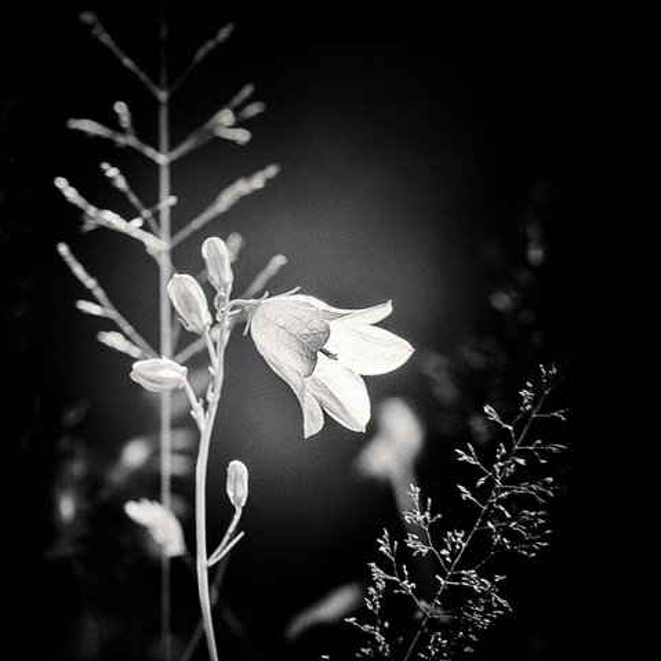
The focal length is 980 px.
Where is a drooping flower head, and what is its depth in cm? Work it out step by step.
Location: (326, 355)
Endpoints: (253, 309), (367, 391)
Apparent size = sqrt((367 - 253)^2 + (391 - 309)^2) = 140 px
Actual size ≈ 2.5 cm
Distance = focal length * actual size / apparent size = 980 * 2.5 / 140 = 17.5 cm
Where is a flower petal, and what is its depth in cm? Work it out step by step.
Location: (342, 313)
Endpoints: (287, 300), (389, 313)
Apparent size = sqrt((389 - 287)^2 + (313 - 300)^2) = 103 px
Actual size ≈ 1.8 cm
Distance = focal length * actual size / apparent size = 980 * 1.8 / 103 = 17.1 cm
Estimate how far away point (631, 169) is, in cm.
20.0
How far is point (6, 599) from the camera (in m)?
0.248
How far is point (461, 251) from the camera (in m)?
0.221
